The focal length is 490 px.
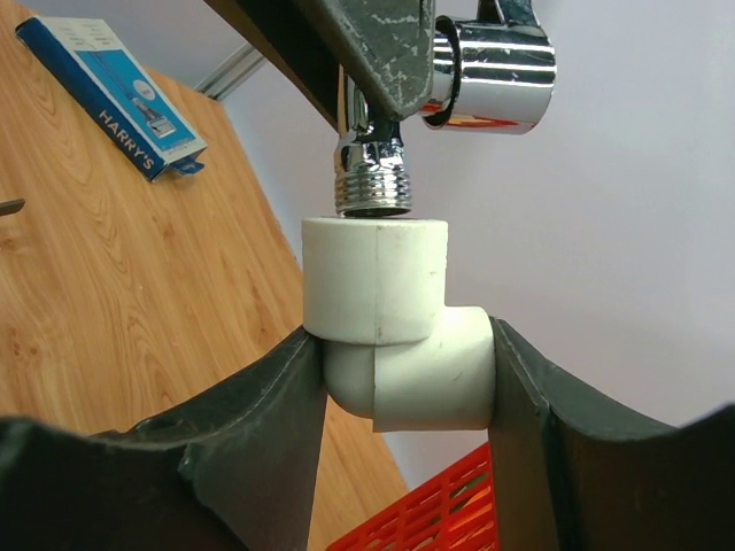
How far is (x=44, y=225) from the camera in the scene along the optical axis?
0.44 metres

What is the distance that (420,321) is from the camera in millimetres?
115

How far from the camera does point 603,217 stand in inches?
24.88

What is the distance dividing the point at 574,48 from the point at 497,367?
68.3cm

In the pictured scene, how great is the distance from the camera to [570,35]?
654 millimetres

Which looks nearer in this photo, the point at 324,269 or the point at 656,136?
the point at 324,269

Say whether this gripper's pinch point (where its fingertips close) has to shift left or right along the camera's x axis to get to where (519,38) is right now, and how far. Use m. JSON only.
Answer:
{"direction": "right", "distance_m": 0.034}

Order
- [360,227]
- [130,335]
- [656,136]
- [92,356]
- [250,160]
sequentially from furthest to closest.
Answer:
[250,160]
[656,136]
[130,335]
[92,356]
[360,227]

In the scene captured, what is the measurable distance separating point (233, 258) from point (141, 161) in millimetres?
154

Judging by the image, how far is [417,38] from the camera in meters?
0.11

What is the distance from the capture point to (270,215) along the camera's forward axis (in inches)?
31.23

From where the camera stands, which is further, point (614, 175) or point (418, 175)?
point (418, 175)

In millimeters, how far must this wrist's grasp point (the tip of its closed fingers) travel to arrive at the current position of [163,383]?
366

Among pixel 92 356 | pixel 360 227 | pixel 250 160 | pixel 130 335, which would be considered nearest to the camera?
pixel 360 227

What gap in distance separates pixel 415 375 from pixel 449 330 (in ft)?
0.05

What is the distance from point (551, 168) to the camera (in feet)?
2.17

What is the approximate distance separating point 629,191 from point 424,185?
0.28m

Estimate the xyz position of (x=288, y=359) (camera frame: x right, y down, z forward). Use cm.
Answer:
(-1.7, 1.8, 11.0)

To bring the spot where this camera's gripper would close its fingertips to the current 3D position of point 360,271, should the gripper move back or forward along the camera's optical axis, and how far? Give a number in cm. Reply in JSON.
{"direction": "back", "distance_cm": 3.8}

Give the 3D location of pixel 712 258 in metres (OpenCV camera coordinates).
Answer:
(0.431, -0.021, 0.579)

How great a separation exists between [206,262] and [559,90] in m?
0.52

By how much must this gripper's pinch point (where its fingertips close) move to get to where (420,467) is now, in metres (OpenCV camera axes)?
(0.075, 0.268, 0.576)

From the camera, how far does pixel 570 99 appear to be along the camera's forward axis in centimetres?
65.3

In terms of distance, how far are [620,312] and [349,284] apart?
2.005ft

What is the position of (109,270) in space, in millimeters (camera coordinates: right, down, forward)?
(-238, -5, 473)

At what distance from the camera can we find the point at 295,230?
0.82m

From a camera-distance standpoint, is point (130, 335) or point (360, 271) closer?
point (360, 271)
